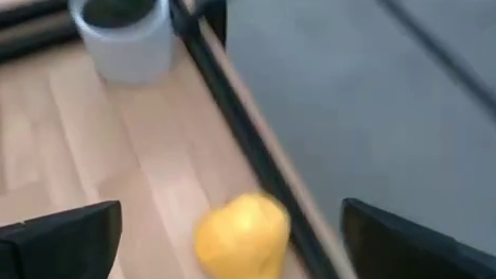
Getting the fingertips onto the yellow pear at (243, 229) requires moving 22 mm right, 88 mm down and 133 mm forward.
